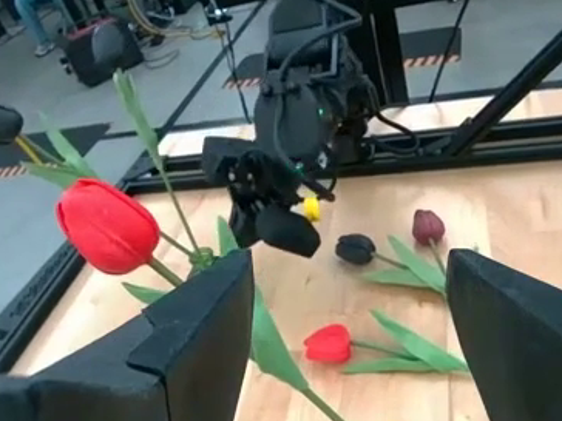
(1) If the left side of the image is trimmed away right up to the gripper, is the green leaf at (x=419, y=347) removed?
(a) no
(b) yes
Solution: a
(2) Nudging the green leaf sideways with fingers on its right side in the camera's view: toward the gripper or away from the gripper?
(a) toward the gripper
(b) away from the gripper
Solution: a
